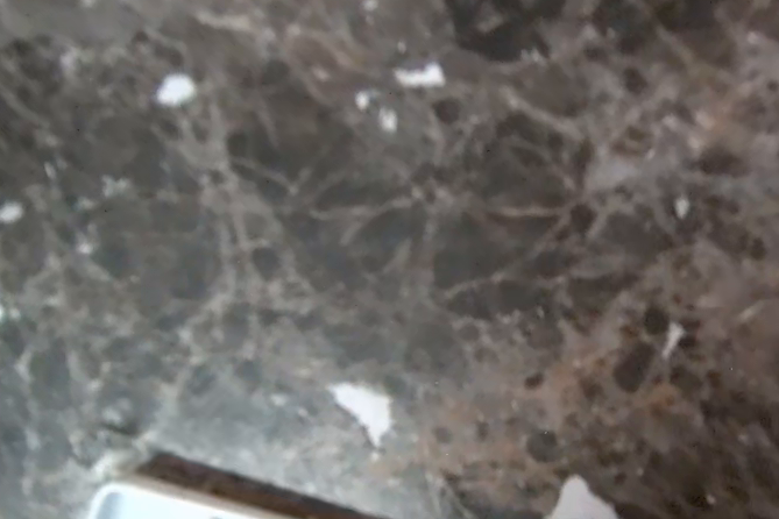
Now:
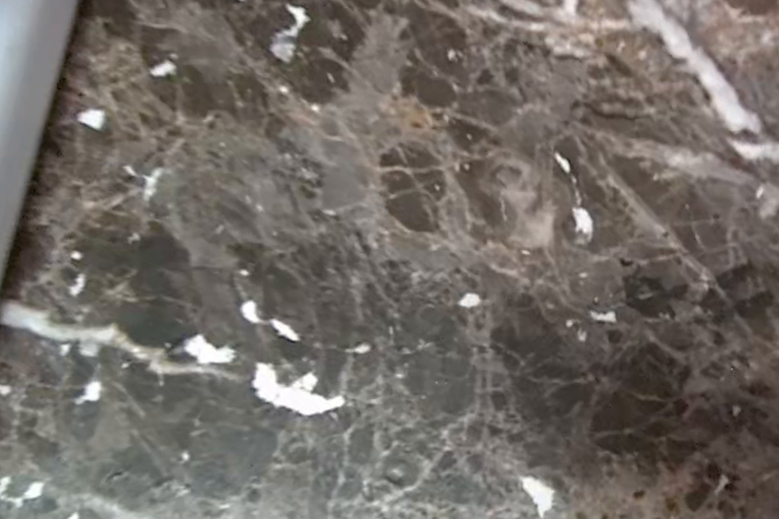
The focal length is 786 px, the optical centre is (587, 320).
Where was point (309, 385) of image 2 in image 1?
out of view
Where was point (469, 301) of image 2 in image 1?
[176, 92]
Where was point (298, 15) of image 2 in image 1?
out of view
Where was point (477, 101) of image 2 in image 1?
out of view
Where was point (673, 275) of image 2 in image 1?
out of view
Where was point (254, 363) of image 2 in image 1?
out of view
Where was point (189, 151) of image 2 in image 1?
out of view
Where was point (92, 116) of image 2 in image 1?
out of view
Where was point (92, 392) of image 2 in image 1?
out of view
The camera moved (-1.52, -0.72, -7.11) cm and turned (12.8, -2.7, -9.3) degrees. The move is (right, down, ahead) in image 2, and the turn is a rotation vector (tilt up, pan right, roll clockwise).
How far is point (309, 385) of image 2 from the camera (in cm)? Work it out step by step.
Same point in image 1: out of view, so can't triangulate
Estimated depth ≈ 17.1 cm
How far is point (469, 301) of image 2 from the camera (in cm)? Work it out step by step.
Same point in image 1: (176, 92)
Lens distortion: small, but non-square pixels can throw off triangulation
Estimated depth ≈ 16.9 cm
